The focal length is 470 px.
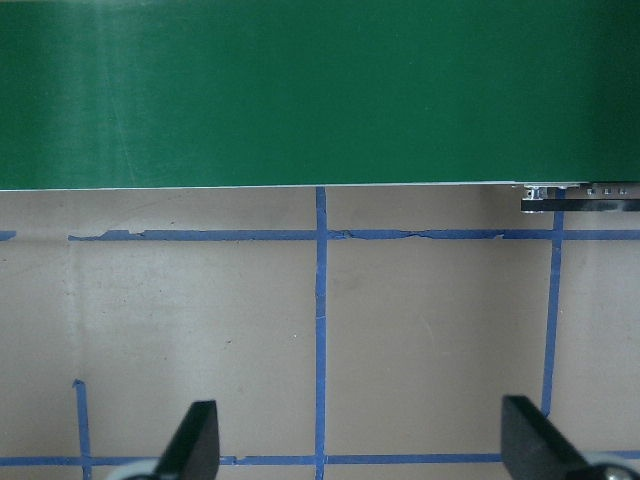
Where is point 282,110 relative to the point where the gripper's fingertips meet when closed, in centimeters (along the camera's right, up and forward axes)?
(-4.4, 16.3, 21.7)

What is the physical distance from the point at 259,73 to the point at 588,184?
0.955 ft

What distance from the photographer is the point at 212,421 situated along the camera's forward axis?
139mm

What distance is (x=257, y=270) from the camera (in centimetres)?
46.8

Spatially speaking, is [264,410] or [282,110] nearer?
[282,110]

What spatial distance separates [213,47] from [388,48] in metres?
0.14

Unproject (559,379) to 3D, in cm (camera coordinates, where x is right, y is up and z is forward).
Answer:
(25.1, -14.7, 49.0)

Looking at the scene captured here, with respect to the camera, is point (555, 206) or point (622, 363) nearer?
point (555, 206)

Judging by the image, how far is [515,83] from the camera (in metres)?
0.38

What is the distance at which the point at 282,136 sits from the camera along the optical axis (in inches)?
14.91

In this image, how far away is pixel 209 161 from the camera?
380 millimetres

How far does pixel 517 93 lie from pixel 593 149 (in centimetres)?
8.0

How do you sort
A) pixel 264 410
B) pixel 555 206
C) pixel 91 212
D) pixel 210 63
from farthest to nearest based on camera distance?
pixel 264 410 > pixel 91 212 > pixel 555 206 > pixel 210 63

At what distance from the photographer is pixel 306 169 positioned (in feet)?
1.25

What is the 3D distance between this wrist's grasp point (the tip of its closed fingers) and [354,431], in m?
0.36

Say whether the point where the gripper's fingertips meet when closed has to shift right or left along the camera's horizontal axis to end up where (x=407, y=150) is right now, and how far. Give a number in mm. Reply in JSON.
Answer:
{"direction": "right", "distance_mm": 58}

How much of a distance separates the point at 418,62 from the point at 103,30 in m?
0.25

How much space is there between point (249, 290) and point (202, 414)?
1.115 ft

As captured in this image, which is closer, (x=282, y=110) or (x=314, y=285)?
(x=282, y=110)

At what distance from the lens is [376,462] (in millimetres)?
498

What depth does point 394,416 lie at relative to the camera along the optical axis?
49.2 cm

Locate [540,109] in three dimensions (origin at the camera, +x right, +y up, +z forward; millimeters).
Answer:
(178, 107, 379)

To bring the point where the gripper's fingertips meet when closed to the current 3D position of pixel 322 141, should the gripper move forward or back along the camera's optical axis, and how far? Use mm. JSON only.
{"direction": "forward", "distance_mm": 220}

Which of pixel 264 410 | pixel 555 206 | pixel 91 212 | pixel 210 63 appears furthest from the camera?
pixel 264 410

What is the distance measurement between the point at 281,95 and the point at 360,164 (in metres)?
0.09

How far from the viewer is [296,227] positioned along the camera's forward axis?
1.520ft

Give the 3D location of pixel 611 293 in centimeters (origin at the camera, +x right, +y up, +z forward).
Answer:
(29.9, -5.5, 47.9)
